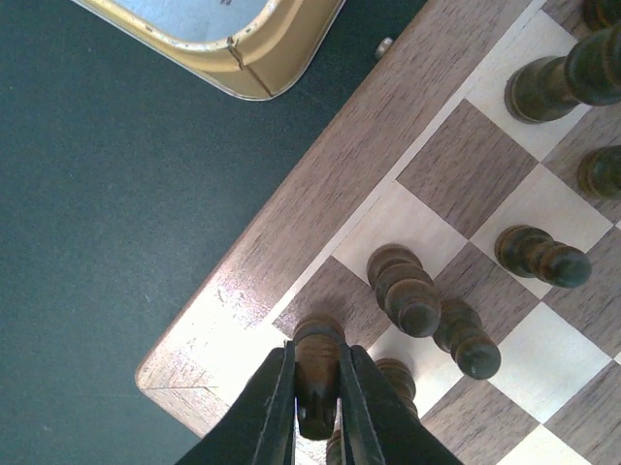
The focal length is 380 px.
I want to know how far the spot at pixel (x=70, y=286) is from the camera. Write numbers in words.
one hundred fifty-five millimetres
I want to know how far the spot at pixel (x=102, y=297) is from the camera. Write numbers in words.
one hundred fifty-five millimetres
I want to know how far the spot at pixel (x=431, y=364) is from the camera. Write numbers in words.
one hundred twenty-three millimetres
